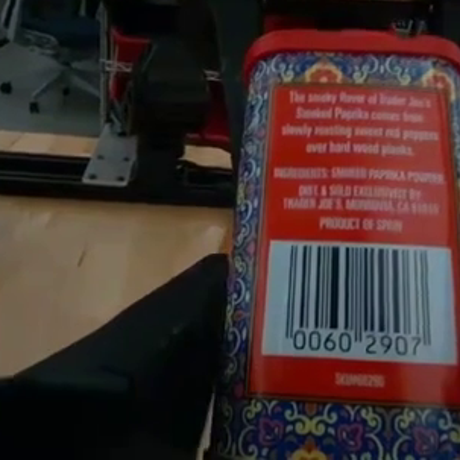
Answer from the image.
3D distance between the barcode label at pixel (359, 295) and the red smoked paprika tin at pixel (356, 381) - 0.5 in
